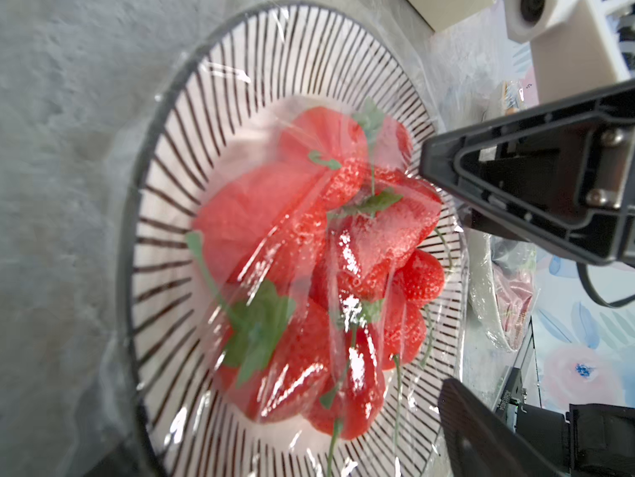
[request] How would the gripper need to translate, in its own coordinates, for its tips to touch the plastic wrap at (294, 260)? Roughly is fine.
[reply] left: 10 millimetres, then up: 38 millimetres, then forward: 16 millimetres
